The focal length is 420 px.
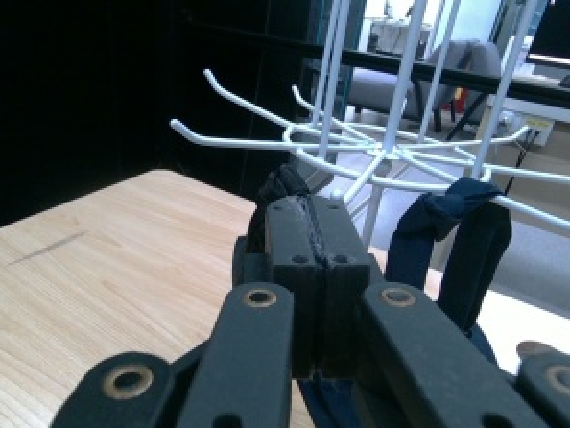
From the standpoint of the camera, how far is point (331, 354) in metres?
0.084

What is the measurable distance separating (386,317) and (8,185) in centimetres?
125.5

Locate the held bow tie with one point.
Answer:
(271,192)

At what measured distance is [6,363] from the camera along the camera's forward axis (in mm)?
305

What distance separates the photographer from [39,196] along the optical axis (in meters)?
1.164

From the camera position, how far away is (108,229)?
48.3cm

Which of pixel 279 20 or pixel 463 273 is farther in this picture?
pixel 279 20

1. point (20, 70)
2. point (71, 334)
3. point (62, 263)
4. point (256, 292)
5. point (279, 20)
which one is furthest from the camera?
point (279, 20)

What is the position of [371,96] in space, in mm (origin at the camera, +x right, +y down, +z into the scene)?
(645, -878, 3141)

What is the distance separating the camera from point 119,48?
4.060 ft

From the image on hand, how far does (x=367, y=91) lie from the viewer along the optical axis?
10.264 ft

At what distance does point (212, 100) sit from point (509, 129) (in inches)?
37.85

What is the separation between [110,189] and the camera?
1.873ft

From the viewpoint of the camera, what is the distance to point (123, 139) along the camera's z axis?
1.362 m

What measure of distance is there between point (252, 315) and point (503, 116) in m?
1.451

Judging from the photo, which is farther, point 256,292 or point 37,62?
point 37,62

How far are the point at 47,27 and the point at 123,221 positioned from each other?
2.680ft

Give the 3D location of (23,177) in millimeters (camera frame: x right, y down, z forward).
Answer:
(-709, -99, 1101)
